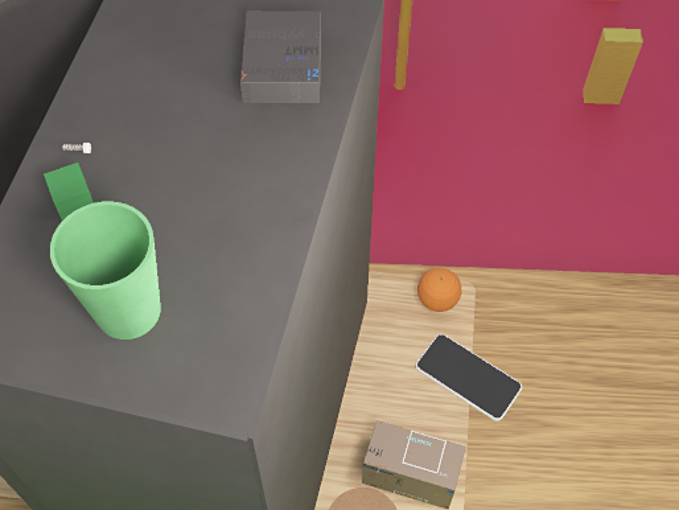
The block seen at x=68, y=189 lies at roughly 78.5 cm from the camera.
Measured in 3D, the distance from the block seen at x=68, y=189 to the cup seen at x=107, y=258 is 8.5 cm.
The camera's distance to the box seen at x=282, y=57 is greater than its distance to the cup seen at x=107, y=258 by 12.1 cm.
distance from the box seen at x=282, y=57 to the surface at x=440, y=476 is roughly 63.1 cm
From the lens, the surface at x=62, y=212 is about 79.6 cm away.
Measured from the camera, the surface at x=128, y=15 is 92.5 cm away.
